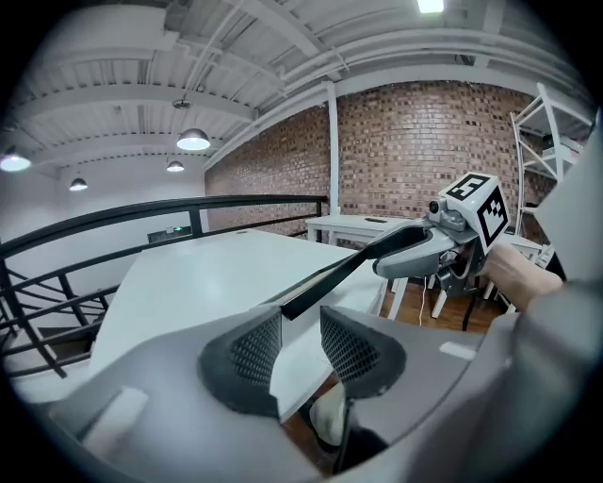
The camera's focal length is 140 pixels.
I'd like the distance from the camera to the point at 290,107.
194.4 centimetres
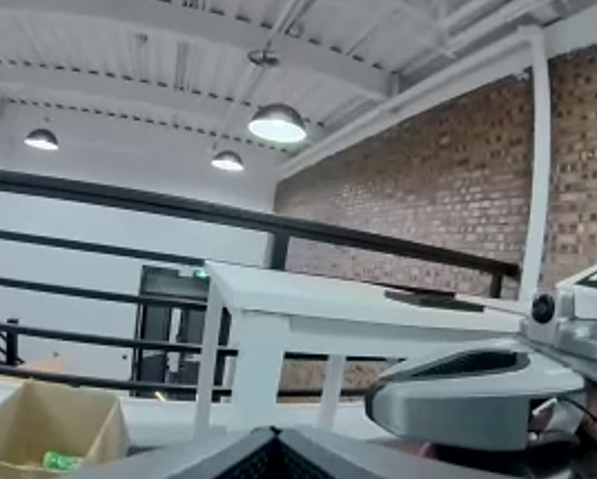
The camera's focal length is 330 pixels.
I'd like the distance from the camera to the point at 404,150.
337.9 centimetres
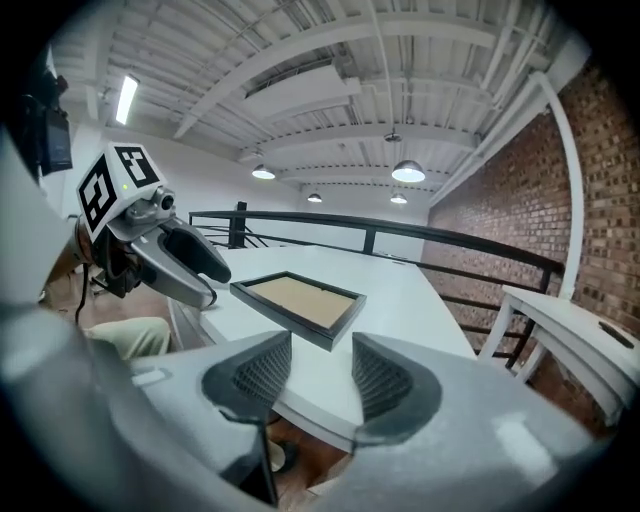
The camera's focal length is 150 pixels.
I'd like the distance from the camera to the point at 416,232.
82.2 centimetres
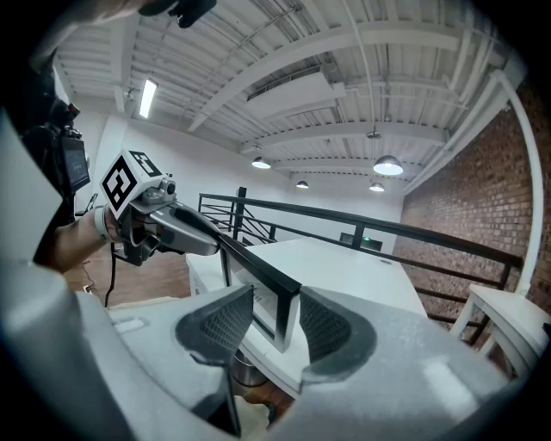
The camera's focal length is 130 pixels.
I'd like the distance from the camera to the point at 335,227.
550.4 centimetres
